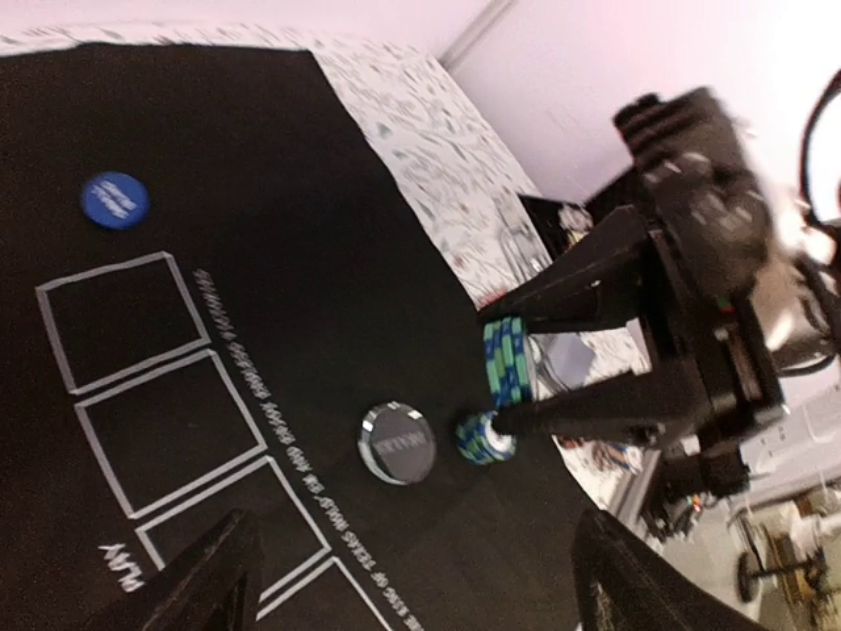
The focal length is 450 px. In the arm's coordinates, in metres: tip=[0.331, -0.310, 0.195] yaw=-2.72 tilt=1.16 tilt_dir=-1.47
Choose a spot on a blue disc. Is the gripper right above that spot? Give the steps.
Blue disc: pixel (114, 200)
Going straight down, the gripper lands at: (229, 549)
Gap right in the image ≈ -0.135 m
Gap up in the image ≈ 0.200 m
Image right, in the arm's axes = (cos(yaw), sin(yaw)) = (cos(-2.72), sin(-2.72)) = (-0.912, -0.409)
Image up, in the arm's axes = (-sin(yaw), cos(yaw)) = (0.409, -0.912)
Move = gap right × image right + gap up × image up = -0.135 × (-0.912, -0.409) + 0.200 × (0.409, -0.912) = (0.205, -0.127) m
Goal = tip + move = (0.331, -0.310) + (0.205, -0.127) = (0.536, -0.437) m
Length of the move = √(0.205² + (-0.127)²) = 0.241 m
Lined up (within 0.02 m)? 0.241 ≥ 0.02, so no
